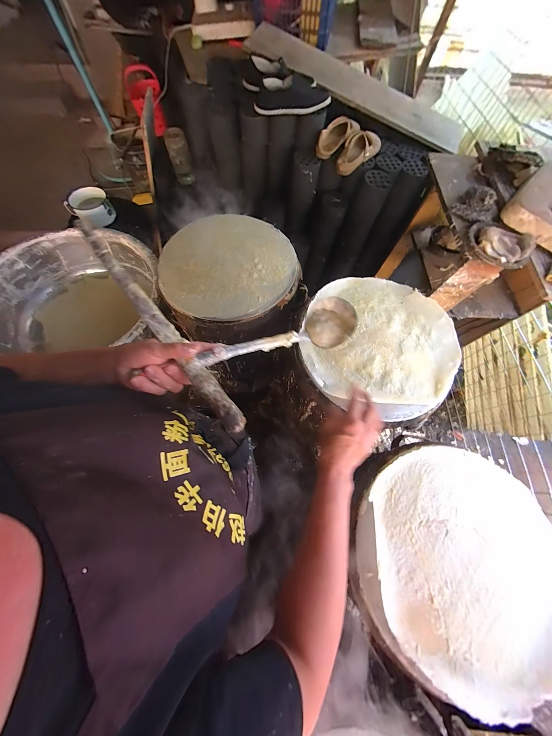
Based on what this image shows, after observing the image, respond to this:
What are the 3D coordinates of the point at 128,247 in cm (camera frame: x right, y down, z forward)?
(-53.8, -43.8, 88.5)

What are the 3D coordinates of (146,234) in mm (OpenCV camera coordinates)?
(-579, -598, 1082)

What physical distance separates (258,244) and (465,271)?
1.842ft

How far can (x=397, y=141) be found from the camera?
92.2cm

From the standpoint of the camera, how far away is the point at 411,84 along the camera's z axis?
120.7 centimetres

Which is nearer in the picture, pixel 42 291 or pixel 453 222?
pixel 453 222

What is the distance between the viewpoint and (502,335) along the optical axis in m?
1.08

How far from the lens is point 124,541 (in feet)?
0.63

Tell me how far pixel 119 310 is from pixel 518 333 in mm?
1749

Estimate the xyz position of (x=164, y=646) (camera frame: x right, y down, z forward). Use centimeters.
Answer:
(-8.6, 21.4, 18.6)

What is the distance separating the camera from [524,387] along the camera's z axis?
0.99 meters

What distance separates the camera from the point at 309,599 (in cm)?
27.4

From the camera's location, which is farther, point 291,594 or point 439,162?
point 439,162

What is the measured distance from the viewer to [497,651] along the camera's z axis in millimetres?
387

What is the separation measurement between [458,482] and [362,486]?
7.45 inches

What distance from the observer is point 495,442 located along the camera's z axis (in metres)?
1.50

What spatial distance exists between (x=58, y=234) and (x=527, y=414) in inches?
74.51

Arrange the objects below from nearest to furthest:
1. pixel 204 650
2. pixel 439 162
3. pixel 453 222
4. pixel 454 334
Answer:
pixel 204 650
pixel 454 334
pixel 453 222
pixel 439 162

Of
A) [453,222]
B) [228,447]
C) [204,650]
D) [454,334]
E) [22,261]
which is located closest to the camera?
[204,650]

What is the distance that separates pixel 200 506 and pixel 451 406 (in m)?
1.77

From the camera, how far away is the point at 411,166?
0.90 metres

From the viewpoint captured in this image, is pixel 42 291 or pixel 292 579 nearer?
pixel 292 579

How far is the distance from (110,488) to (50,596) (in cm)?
7.1
